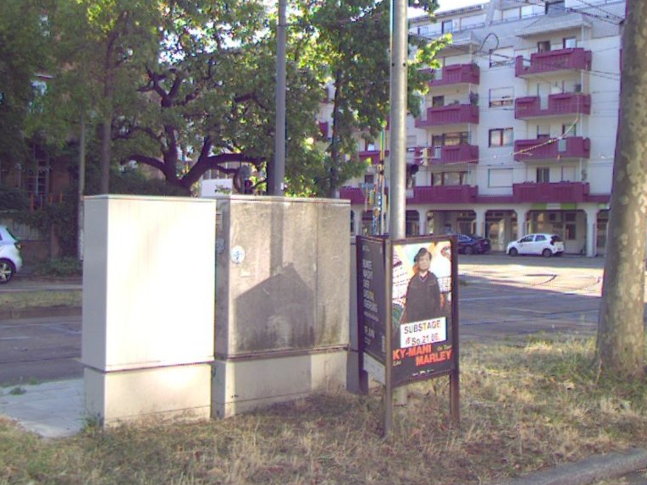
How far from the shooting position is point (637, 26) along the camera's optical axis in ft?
23.7

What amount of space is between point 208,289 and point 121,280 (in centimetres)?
80

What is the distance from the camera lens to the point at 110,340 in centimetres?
520

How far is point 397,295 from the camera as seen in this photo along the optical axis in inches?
207

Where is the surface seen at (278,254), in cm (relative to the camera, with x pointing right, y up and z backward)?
(-33, -8, -603)

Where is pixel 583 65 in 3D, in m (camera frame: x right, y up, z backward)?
(16.88, 11.10, -55.47)

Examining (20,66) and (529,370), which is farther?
(20,66)

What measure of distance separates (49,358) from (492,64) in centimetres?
5488

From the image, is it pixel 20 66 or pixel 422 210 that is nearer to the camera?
pixel 20 66

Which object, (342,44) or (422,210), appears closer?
(342,44)

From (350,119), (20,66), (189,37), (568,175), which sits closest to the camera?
(189,37)

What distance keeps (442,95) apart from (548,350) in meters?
56.4

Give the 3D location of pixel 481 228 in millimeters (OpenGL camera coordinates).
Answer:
(12062, 1017, -65053)

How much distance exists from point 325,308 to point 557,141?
51572mm

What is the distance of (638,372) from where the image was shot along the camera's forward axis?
7.12 m

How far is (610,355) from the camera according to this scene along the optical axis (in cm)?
719

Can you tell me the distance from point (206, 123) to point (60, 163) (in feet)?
52.6

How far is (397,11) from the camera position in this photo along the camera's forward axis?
5420 mm

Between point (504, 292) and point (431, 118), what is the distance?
149ft

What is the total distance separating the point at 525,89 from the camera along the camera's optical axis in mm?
58497

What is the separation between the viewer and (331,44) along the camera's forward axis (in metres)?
30.9

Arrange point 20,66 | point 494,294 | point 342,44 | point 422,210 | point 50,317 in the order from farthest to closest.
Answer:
point 422,210 → point 20,66 → point 342,44 → point 494,294 → point 50,317

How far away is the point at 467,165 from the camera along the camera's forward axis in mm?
61409
